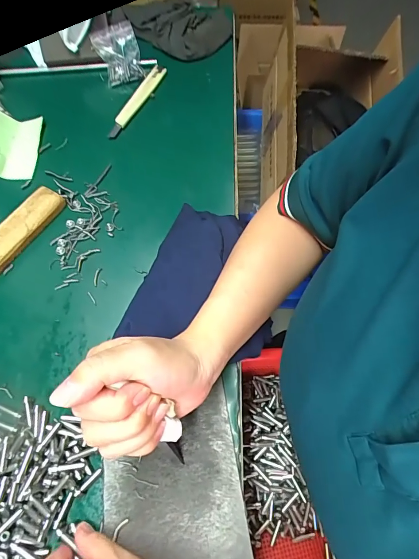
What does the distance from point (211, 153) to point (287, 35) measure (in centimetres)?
30.4

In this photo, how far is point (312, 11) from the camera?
1858mm

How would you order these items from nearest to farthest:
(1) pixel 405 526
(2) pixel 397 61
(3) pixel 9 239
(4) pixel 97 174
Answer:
1. (1) pixel 405 526
2. (3) pixel 9 239
3. (4) pixel 97 174
4. (2) pixel 397 61

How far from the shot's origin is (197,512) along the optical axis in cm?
27.6

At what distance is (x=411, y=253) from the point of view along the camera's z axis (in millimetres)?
181

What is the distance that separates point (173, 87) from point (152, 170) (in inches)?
6.24

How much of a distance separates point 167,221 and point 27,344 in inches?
7.77

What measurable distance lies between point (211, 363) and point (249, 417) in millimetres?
183

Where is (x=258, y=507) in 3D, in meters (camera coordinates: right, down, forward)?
(0.054, 0.250, 0.374)

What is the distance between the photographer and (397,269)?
0.187m

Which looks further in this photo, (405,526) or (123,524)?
(123,524)

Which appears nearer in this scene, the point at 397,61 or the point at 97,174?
the point at 97,174

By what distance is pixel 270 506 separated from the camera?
374 millimetres

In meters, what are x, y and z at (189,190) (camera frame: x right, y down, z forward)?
(-0.026, -0.113, 0.432)

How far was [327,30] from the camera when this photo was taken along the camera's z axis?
39.06 inches

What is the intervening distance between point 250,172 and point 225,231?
0.466m

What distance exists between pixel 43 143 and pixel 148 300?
0.272 metres

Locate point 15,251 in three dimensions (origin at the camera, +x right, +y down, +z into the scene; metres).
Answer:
(-0.208, -0.030, 0.366)

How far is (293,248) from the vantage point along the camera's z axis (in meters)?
0.316

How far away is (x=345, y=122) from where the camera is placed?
782 mm

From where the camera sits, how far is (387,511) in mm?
174

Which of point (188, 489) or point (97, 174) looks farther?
point (97, 174)

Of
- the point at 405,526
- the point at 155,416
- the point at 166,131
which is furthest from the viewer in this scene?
the point at 166,131
